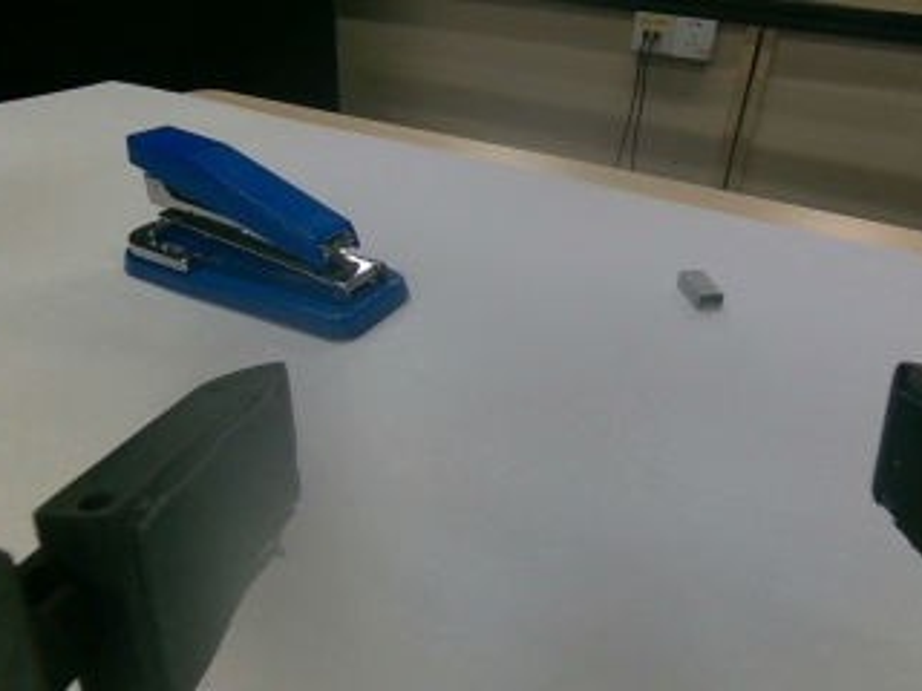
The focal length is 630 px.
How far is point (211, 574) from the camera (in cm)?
6.9
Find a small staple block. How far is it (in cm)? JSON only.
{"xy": [698, 289], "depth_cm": 29.4}
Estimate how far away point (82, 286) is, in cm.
28.0
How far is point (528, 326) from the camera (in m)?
0.272
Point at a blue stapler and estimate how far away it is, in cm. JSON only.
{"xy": [246, 246], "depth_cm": 27.0}
